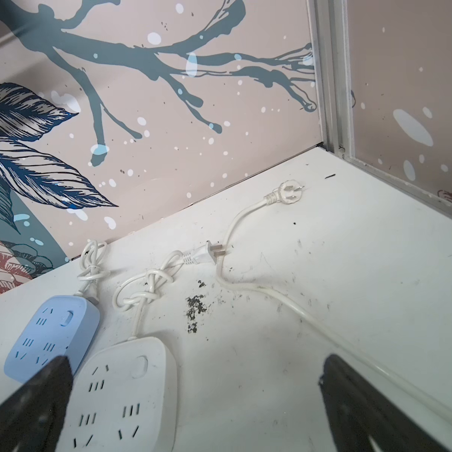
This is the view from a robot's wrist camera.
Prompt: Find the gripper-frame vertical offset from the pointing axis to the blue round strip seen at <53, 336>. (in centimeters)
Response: The gripper's vertical error to the blue round strip seen at <53, 336>, expressed in its own frame, is 16.0 centimetres down.

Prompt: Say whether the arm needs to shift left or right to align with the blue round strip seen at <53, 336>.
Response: For the blue round strip seen at <53, 336>, it's left.

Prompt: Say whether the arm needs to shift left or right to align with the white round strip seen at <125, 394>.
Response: For the white round strip seen at <125, 394>, it's left.

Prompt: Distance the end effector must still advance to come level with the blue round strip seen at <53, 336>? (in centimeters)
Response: About 15.1 centimetres along the axis.

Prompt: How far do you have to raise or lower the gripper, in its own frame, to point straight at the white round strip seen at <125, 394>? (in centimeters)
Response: The up/down move of the end effector in its own frame that lines it up with the white round strip seen at <125, 394> is 13.5 centimetres down.

